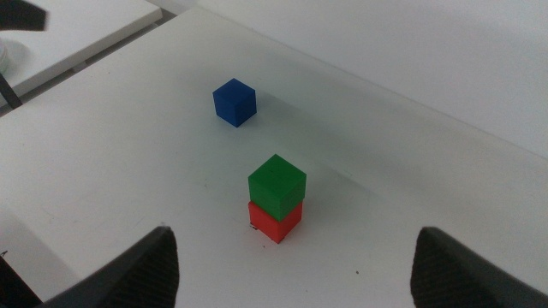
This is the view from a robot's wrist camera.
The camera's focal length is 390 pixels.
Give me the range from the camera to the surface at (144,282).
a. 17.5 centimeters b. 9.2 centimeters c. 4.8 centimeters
b
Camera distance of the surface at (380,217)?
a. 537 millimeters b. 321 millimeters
a
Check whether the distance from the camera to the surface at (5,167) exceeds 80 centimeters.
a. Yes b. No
b
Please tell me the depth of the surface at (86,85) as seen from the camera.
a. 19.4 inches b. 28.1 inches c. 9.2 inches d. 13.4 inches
b
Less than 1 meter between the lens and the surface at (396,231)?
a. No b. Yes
b
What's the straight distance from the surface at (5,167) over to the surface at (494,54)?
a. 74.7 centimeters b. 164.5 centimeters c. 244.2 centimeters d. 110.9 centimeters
a
